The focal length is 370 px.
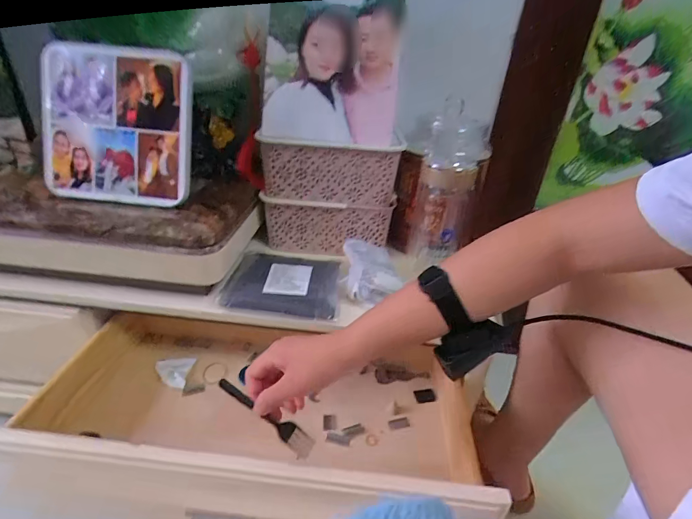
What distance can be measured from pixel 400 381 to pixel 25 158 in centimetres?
70.4

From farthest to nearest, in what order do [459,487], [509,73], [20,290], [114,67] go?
1. [509,73]
2. [20,290]
3. [114,67]
4. [459,487]

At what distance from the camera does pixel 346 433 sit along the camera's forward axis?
0.525 metres

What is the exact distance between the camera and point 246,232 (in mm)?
640

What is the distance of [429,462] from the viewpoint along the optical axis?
19.26 inches

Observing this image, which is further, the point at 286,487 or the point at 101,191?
the point at 101,191

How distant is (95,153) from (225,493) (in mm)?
459

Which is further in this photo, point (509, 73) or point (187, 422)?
point (509, 73)

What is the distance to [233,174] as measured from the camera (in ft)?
1.974

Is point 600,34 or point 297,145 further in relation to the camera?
point 600,34

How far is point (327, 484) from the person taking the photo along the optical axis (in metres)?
0.358

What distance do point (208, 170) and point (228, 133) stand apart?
7.1 cm

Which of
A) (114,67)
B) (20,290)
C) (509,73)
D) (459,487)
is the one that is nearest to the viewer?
(459,487)

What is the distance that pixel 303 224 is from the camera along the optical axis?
63.4 cm

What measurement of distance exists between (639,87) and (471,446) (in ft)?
2.260

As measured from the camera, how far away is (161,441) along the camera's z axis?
0.524 meters

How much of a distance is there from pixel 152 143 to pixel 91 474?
1.286 feet

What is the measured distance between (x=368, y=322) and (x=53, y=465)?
0.340 meters

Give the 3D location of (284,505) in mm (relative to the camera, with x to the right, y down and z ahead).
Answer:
(-61, 244, 369)

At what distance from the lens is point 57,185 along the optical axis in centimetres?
51.7

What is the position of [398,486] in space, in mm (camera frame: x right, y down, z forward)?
(51, 218, 357)

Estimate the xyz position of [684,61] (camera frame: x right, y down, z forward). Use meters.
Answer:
(0.584, -0.341, 0.642)

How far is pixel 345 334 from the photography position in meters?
0.370
